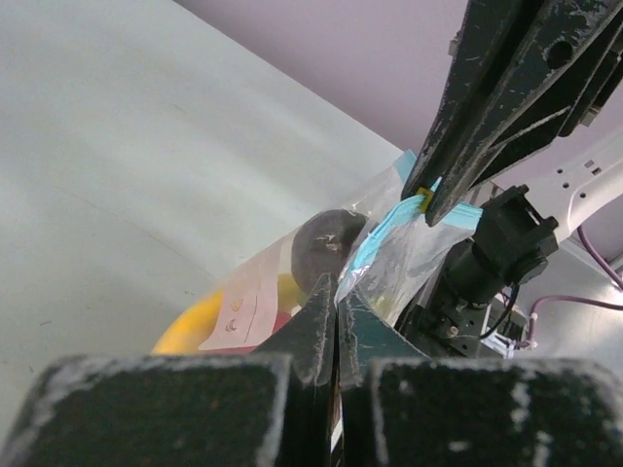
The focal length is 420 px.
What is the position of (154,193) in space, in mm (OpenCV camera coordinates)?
(-168, -44, 464)

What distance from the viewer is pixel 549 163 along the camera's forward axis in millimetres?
659

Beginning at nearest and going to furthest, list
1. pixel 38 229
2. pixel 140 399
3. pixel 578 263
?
pixel 140 399 < pixel 38 229 < pixel 578 263

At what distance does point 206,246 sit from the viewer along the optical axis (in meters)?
0.440

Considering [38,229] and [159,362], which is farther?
[38,229]

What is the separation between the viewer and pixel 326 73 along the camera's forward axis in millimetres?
788

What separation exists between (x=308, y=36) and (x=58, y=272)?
600 millimetres

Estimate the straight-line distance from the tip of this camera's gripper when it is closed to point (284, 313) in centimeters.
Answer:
7.1

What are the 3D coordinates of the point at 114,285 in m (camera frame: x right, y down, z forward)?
(-0.171, 0.045, 0.378)

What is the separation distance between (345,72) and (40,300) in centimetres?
61.5

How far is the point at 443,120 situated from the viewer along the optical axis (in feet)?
0.553

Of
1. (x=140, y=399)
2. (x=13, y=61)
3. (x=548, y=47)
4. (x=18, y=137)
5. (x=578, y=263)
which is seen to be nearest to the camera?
(x=140, y=399)

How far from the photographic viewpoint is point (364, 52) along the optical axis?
73.4 cm

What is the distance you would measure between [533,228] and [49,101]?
21.76 inches

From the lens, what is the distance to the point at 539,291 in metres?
0.581

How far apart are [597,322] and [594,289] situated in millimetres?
76

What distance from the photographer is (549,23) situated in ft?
0.453

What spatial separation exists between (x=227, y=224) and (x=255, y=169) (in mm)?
107

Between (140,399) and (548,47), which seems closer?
(140,399)

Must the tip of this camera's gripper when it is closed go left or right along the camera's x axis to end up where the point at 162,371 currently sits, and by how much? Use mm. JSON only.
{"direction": "left", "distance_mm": 22}

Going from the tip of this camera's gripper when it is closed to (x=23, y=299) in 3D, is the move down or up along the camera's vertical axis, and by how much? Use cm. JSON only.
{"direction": "down", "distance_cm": 3.3}

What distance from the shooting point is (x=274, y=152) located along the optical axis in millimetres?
587

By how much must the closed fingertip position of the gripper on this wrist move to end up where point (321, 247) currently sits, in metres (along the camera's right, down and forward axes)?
(-0.004, -0.011, 0.084)

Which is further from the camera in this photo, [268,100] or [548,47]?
[268,100]

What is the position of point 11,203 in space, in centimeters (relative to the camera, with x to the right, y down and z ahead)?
(-27.1, -2.7, 39.8)

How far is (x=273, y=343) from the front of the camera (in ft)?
0.286

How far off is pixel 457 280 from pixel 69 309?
0.394 meters
